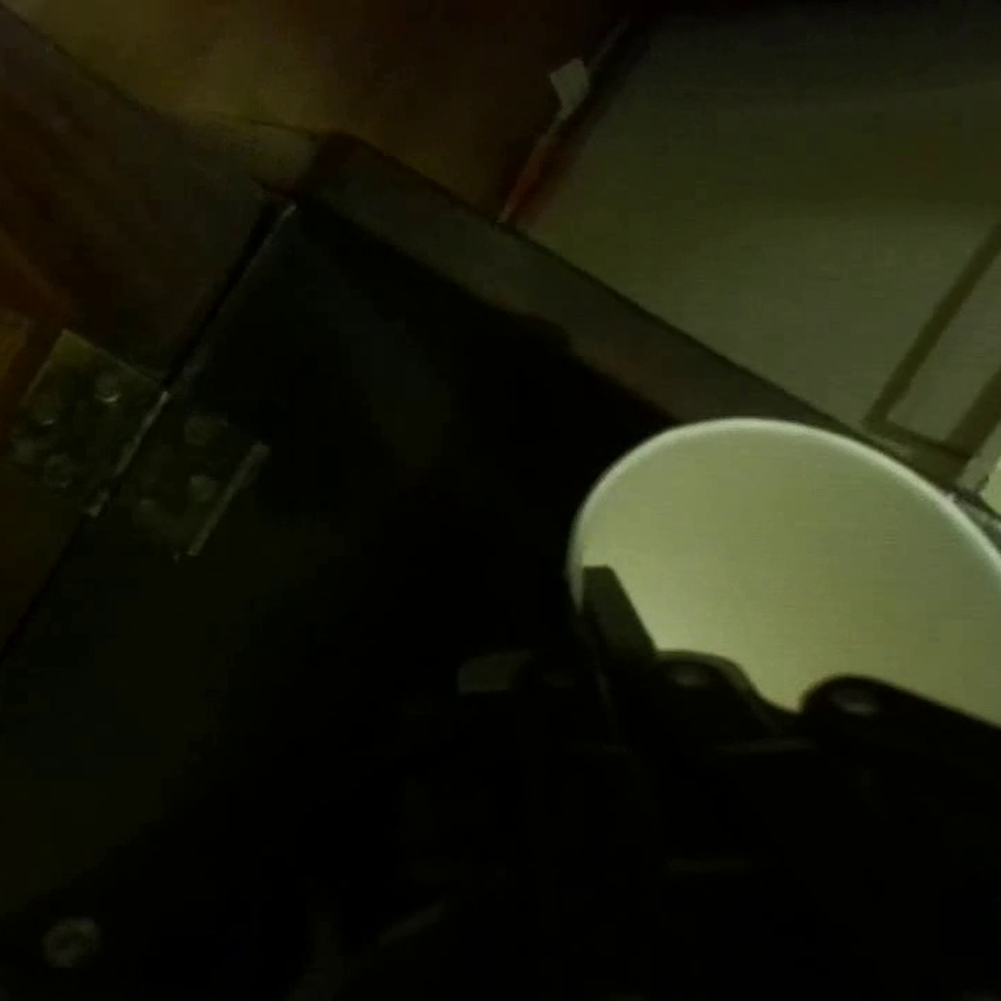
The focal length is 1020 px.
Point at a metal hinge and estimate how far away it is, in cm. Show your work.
Position in the image: (139, 456)
Opposite edges: (25, 393), (227, 506)
Size in pixels = sqrt((227 - 25)^2 + (506 - 393)^2) = 231 px
Physical size ≈ 6.7 cm
Depth = focal length * physical size / size in pixels = 1020 * 6.7 / 231 = 29.6 cm
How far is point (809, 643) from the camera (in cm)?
19.6
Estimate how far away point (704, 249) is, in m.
0.917
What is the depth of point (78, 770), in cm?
32.3
